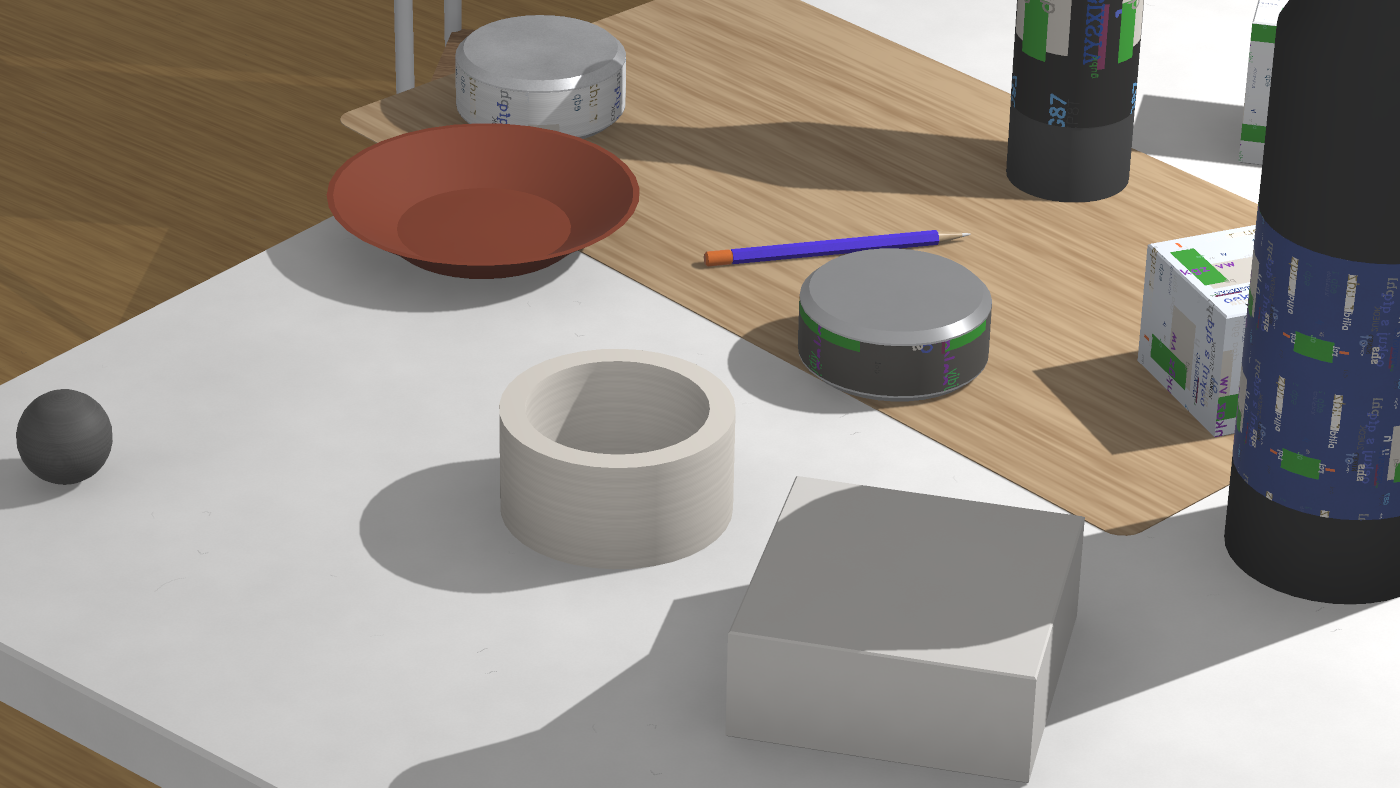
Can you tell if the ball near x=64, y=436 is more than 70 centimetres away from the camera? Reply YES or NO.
YES

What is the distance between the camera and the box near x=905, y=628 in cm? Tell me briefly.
Approximately 141 centimetres.

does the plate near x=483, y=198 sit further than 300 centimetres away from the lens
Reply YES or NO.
NO

